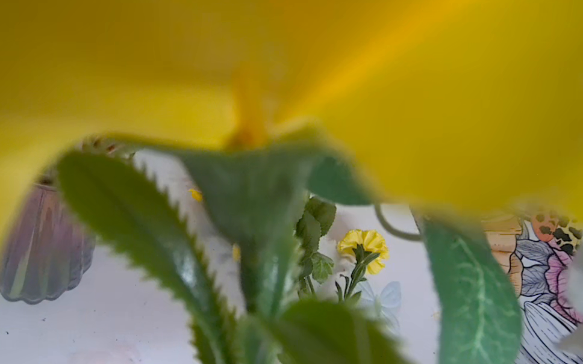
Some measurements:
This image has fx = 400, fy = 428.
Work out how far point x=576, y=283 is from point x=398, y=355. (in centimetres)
4.7
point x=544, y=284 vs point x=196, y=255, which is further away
point x=544, y=284
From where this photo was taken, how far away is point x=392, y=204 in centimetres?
6.5
